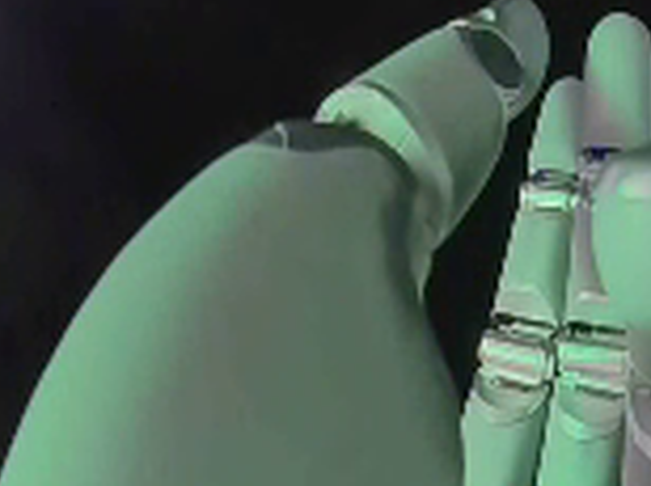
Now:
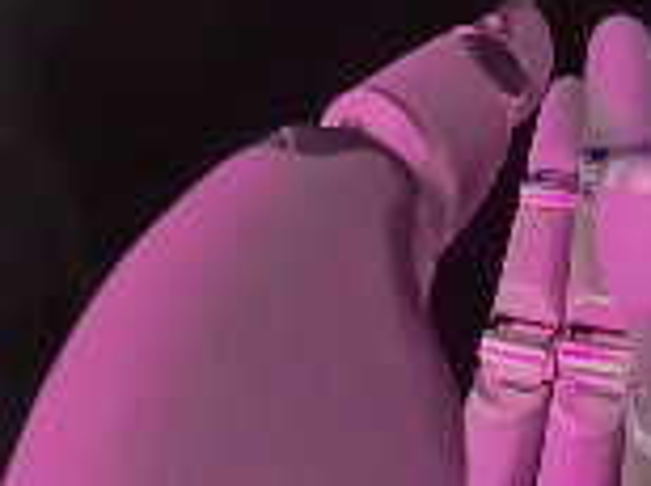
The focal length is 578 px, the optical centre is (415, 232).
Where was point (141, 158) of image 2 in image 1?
[155, 127]
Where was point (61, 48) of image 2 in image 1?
[70, 24]
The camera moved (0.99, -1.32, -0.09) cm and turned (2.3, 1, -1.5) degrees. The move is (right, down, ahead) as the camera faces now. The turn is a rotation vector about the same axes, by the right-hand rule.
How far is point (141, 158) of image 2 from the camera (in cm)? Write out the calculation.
In image 1: (155, 127)
Lens distortion: too large to triangulate
Depth ~ 70.9 cm
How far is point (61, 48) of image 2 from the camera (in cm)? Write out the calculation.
In image 1: (70, 24)
Lens distortion: too large to triangulate
Depth ~ 80.4 cm
